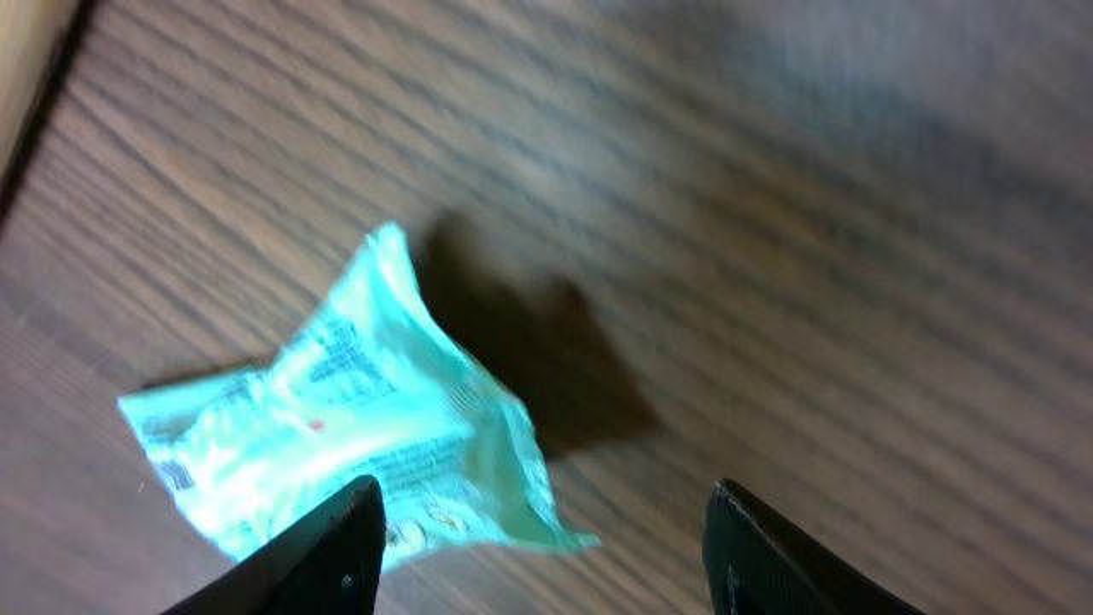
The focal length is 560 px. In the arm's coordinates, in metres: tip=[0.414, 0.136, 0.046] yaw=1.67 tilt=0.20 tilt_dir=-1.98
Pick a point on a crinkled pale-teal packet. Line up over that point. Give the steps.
Crinkled pale-teal packet: at (344, 434)
Going straight down, the gripper lands at: (577, 375)
Error right in the image ≈ -0.052 m
Error up in the image ≈ -0.009 m
Image right, in the arm's axes = (cos(yaw), sin(yaw)) = (cos(1.67), sin(1.67)) = (-0.099, 0.995)
Image up, in the arm's axes = (-sin(yaw), cos(yaw)) = (-0.995, -0.099)
Move = error right · image right + error up · image up = -0.052 · (-0.099, 0.995) + (-0.009) · (-0.995, -0.099) = (0.014, -0.051) m
Goal = tip + move = (0.414, 0.136) + (0.014, -0.051) = (0.428, 0.085) m
Distance to move = √(0.014² + (-0.051)²) = 0.053 m
Lined up already (within 0.02 m)? 0.053 ≥ 0.02, so no
